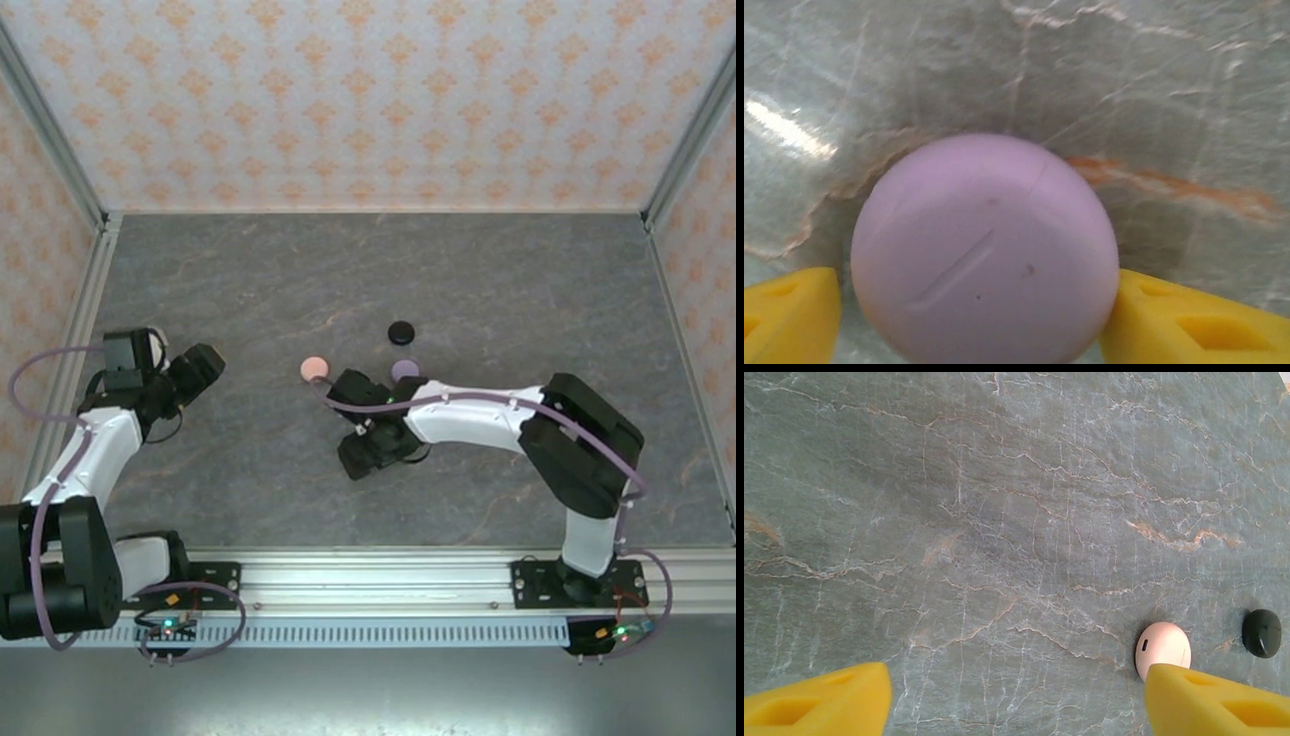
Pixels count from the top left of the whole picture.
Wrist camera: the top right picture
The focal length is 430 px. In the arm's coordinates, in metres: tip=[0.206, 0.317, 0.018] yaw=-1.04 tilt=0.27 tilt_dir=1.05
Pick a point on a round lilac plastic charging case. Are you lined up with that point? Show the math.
Round lilac plastic charging case: at (983, 255)
Spot straight below the gripper: (966, 287)
Offset right in the picture ≈ 0.005 m
Offset up in the picture ≈ 0.018 m
Picture right, in the arm's axes = (cos(yaw), sin(yaw)) = (cos(-1.04), sin(-1.04)) = (0.506, -0.862)
Picture up, in the arm's axes = (-sin(yaw), cos(yaw)) = (0.862, 0.506)
Move = offset right × picture right + offset up × picture up = 0.005 × (0.506, -0.862) + 0.018 × (0.862, 0.506) = (0.018, 0.005) m
Goal = tip + move = (0.206, 0.317) + (0.018, 0.005) = (0.224, 0.322) m
Distance to move = √(0.018² + 0.005²) = 0.019 m
Lined up (within 0.02 m)? 0.019 < 0.02, so yes
